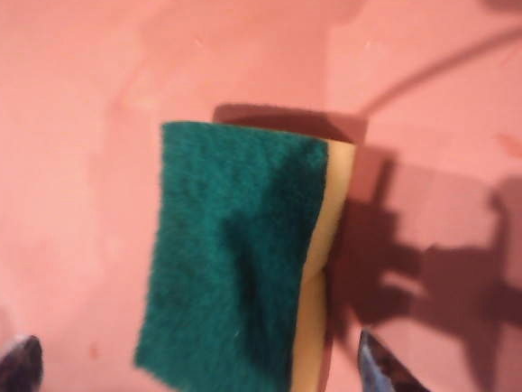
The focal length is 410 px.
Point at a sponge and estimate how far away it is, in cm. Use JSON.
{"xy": [244, 188], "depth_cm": 14.6}
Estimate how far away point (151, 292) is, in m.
0.174
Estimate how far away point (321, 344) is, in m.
0.150
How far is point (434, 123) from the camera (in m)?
0.137
